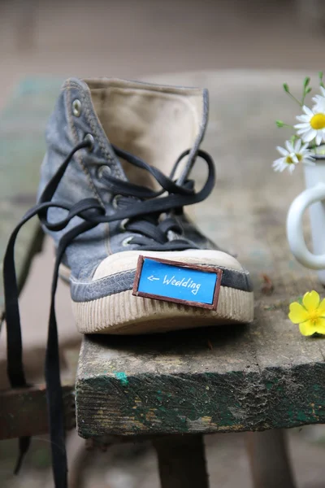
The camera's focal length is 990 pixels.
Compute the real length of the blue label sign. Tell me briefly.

It's 4.0 centimeters long.

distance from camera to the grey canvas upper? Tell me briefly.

Depth: 61.9 centimeters.

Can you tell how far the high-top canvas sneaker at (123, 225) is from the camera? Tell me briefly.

Approximately 60.2 centimeters.

